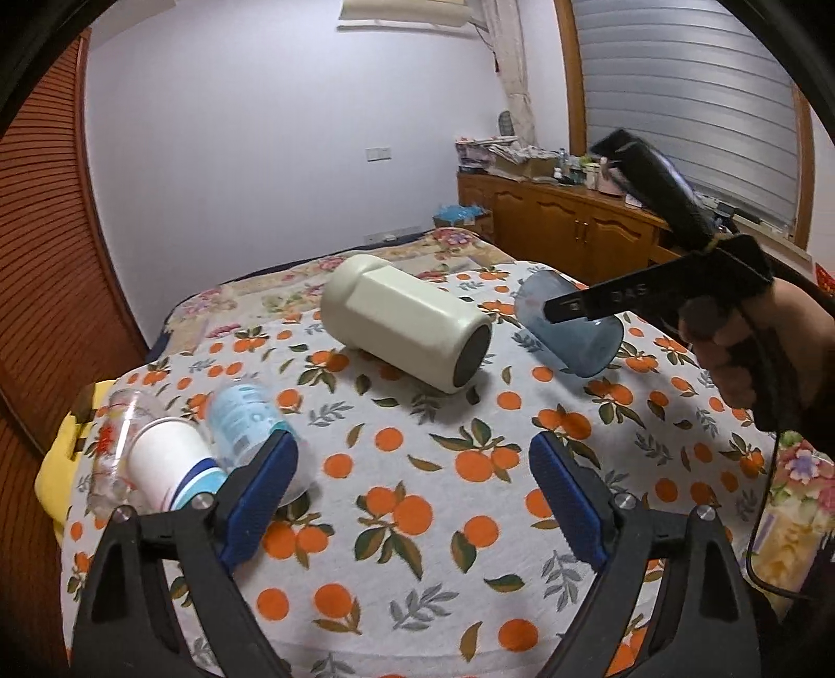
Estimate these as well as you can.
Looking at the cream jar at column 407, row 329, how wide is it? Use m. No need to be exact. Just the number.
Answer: 0.07
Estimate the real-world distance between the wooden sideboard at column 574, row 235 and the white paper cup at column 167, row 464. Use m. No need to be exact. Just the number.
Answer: 1.68
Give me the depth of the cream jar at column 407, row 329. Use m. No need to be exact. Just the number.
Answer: 0.23
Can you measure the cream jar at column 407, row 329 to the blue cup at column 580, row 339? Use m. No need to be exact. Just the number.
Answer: 0.14
